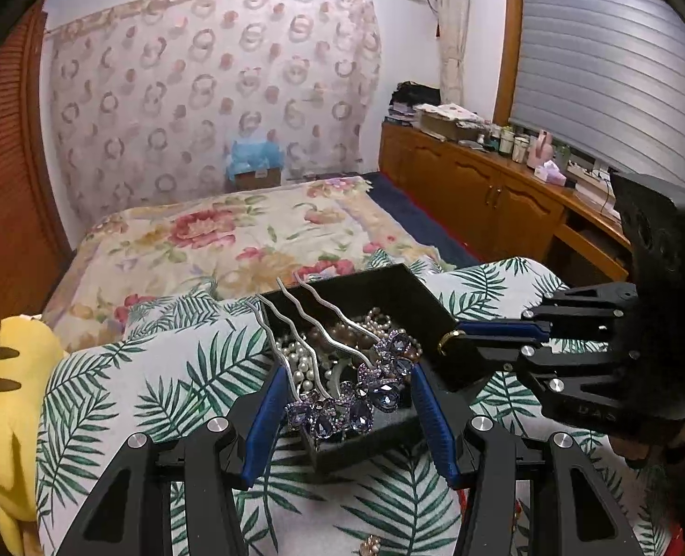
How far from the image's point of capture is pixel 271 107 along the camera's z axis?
1.648 meters

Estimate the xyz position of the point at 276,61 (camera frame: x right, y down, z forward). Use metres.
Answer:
(-0.435, -1.417, 1.456)

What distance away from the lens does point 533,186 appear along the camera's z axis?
1072 mm

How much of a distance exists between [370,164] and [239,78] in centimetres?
121.1

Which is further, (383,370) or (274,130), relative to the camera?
(274,130)

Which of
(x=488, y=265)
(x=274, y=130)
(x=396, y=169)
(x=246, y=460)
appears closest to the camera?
(x=246, y=460)

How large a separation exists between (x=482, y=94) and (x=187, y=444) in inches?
87.61

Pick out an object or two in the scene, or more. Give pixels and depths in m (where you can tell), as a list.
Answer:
- yellow plush toy [10,376]
- small gold earring [370,546]
- black jewelry box [389,287]: 0.254 m
- purple jeweled hair comb [351,404]: 0.118 m
- cluttered wooden cabinet [482,184]: 1.350 m
- small gold ring [445,340]

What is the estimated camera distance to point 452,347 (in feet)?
0.502

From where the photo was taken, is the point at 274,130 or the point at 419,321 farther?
the point at 274,130

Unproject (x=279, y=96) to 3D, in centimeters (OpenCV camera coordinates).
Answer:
(-42.4, -122.1, 161.8)

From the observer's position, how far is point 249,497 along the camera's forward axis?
0.457ft

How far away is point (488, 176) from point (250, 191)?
1185 millimetres

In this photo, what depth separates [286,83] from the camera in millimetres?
1574

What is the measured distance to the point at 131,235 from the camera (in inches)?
34.90

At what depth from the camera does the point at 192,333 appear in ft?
0.781

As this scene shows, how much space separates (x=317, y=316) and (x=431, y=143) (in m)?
1.740

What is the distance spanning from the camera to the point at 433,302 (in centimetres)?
21.8
